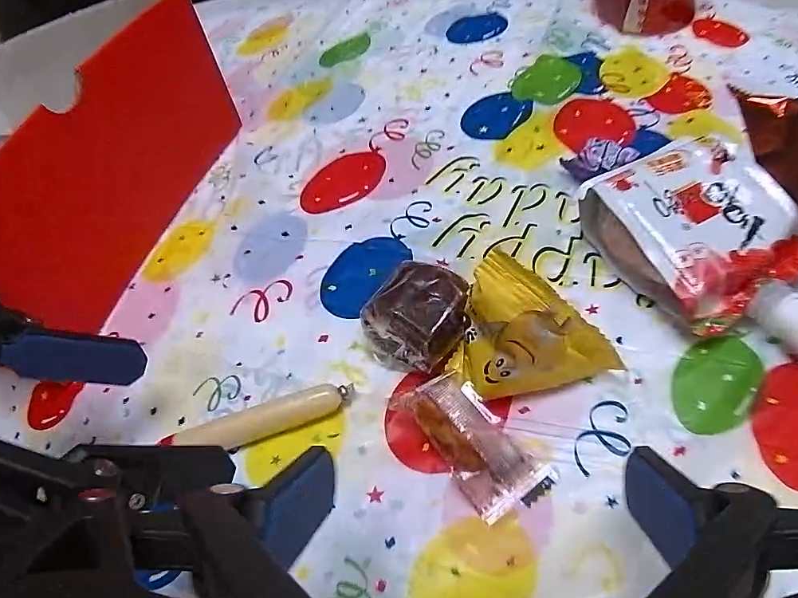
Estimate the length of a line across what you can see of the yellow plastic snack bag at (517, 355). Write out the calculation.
Physical span ≈ 4.4 cm
Edge pixels: (483, 398), (564, 300)
Span in the image = √((564 - 483)² + (398 - 300)²) = 127 px
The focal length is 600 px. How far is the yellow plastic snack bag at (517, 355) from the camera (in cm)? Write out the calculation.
Distance from the camera = focal length × physical span / span in the image = 600 × 4.4 / 127 = 20.8 cm
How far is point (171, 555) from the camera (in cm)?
7.8
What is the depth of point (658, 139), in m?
0.289
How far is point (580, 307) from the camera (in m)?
0.230
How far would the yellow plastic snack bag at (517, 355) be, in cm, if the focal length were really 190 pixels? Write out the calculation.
Distance from the camera = focal length × physical span / span in the image = 190 × 4.4 / 127 = 6.6 cm
